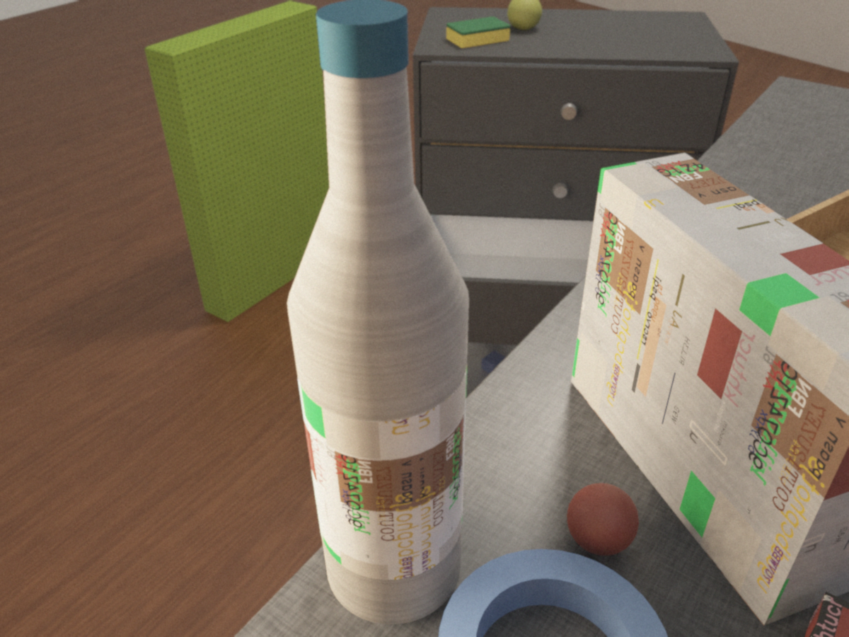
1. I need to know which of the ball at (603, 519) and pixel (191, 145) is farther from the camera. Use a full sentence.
When the ball at (603, 519) and pixel (191, 145) are compared by camera distance, the farther is pixel (191, 145).
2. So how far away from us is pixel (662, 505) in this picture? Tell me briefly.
The camera's distance to pixel (662, 505) comes out to 0.460 m.
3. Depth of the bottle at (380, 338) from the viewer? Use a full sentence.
Relative to the camera, the bottle at (380, 338) sits at a depth of 0.286 m.
